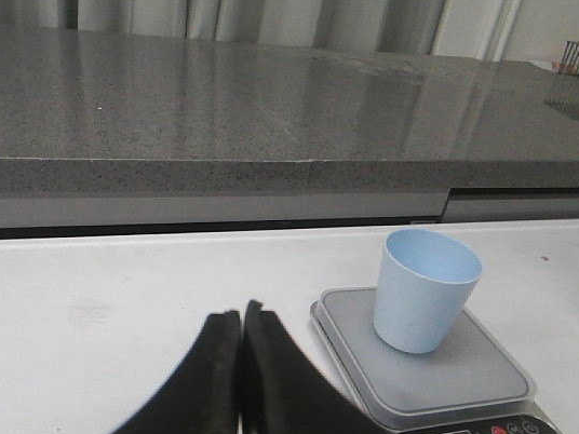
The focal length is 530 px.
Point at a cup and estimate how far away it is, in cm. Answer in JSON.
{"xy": [420, 292], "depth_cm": 39.6}
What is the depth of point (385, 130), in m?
0.746
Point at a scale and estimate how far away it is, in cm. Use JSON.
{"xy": [457, 399], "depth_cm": 40.3}
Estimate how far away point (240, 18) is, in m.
1.151
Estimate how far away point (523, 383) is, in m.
0.425
